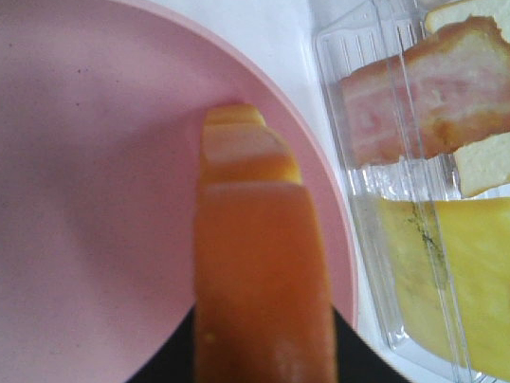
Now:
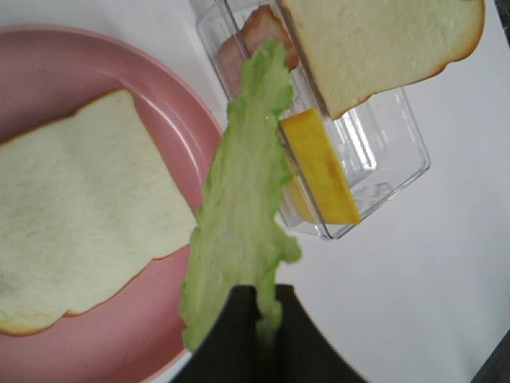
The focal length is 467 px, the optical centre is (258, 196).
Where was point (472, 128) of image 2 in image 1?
out of view
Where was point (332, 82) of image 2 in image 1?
[475, 144]
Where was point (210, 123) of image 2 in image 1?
[327, 189]
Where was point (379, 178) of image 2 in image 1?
hidden
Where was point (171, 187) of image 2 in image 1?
hidden
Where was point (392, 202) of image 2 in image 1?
hidden
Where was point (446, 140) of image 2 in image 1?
out of view
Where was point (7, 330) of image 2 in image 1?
out of view
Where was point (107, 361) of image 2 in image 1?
out of view
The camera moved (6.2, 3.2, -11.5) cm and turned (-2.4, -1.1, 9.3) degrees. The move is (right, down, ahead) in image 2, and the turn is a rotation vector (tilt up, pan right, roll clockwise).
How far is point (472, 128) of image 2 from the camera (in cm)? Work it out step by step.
Same point in image 1: out of view, so can't triangulate
Depth ≈ 52.2 cm
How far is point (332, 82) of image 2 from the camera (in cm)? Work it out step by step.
Same point in image 1: (475, 144)
Lens distortion: small
Without the rotation = (475, 144) rotated by (2.4, 1.1, -9.3) degrees = (474, 88)
Parallax in x = 474 - 332 = 142 px
Pixels from centre = 474 - 258 = 216 px
Depth = (focal length * move right - pixels from centre * move ahead) / parallax = (467 * 6.2 - 216 * (-11.5)) / 142 = (2895.4 - (-2484)) / 142 = 5379.4 / 142 = 37.9 cm
